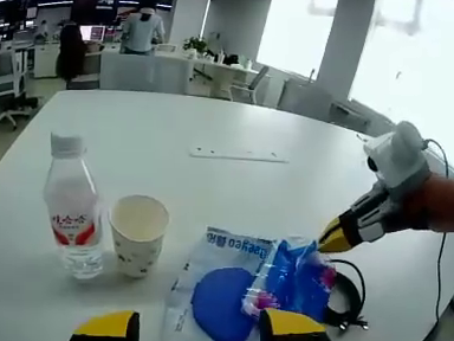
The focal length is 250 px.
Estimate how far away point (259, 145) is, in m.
0.73
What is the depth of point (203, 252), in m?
0.33
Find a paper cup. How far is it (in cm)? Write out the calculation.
Position in the image: (138, 218)
Opposite edges: (139, 195), (139, 276)
Size in pixels = 276 - 195 = 81 px
Actual size ≈ 9.4 cm
Distance = focal length * actual size / size in pixels = 250 * 9.4 / 81 = 29.0 cm
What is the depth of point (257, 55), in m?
4.05
